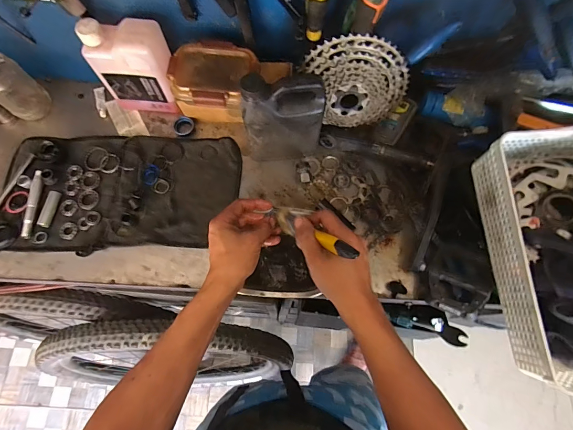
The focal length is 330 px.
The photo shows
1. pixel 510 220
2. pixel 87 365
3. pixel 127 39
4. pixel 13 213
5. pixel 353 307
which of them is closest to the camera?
pixel 353 307

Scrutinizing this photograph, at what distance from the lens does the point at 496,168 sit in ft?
1.500

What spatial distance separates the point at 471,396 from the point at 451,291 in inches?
37.84

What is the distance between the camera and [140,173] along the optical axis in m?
0.618

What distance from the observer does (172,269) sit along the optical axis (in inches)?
22.39

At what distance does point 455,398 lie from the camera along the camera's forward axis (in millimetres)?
1229

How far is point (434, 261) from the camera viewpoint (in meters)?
0.553

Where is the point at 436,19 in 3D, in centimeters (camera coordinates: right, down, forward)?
(24.1, -31.3, 52.7)

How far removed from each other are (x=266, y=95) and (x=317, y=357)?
1.107m

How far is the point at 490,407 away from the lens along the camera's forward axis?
122.0cm

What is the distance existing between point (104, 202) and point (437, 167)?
58.6 centimetres

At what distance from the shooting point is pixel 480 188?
1.626 ft

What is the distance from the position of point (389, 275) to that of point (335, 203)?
15.9 centimetres

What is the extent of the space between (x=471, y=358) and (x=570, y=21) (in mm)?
1207

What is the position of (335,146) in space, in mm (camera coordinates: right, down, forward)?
(94, -132, 627)

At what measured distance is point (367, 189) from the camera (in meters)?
0.618

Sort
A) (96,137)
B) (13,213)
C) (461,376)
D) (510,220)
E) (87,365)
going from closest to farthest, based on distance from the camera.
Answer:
(510,220) → (13,213) → (96,137) → (87,365) → (461,376)

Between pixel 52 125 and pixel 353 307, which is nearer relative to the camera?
pixel 353 307

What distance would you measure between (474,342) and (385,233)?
97.7 cm

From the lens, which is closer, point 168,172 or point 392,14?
point 392,14

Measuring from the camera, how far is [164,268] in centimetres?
56.8

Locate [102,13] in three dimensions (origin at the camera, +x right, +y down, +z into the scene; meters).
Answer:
(-0.306, -0.335, 0.547)

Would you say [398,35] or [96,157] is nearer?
[398,35]
